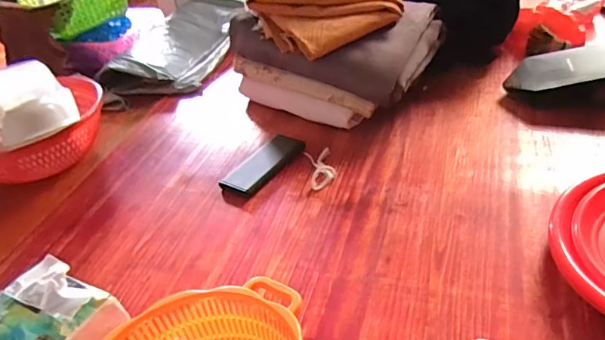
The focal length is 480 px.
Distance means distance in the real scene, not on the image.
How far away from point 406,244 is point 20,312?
45.8 cm

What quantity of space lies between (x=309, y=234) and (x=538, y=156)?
14.79 inches

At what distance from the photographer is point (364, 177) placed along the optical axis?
2.442 ft

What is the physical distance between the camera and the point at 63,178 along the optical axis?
88.0 cm

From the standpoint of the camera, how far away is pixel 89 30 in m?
1.177

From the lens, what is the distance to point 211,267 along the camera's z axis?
0.657 meters

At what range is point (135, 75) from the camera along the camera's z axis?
1112 mm

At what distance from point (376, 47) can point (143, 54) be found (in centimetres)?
62.3

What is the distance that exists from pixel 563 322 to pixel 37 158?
804 millimetres

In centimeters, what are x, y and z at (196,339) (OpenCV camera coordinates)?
(-11.4, 18.6, 54.0)

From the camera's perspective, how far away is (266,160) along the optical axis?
0.813 metres

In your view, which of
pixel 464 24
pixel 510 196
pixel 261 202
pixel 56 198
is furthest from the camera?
pixel 464 24

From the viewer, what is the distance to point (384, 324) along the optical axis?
53.4cm

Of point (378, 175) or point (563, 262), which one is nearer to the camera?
point (563, 262)

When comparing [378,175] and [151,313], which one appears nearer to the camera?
[151,313]

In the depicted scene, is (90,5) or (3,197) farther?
(90,5)

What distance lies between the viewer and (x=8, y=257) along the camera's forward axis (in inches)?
29.12

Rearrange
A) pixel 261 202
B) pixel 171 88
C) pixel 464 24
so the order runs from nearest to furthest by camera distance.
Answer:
pixel 261 202
pixel 464 24
pixel 171 88

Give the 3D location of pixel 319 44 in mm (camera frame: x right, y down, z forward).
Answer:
(30, -203, 800)

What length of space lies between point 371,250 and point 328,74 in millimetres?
340

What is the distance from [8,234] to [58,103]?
0.698ft

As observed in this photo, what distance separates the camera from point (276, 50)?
0.876m

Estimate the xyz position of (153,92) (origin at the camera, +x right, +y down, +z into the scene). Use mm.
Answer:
(-308, -162, 1074)
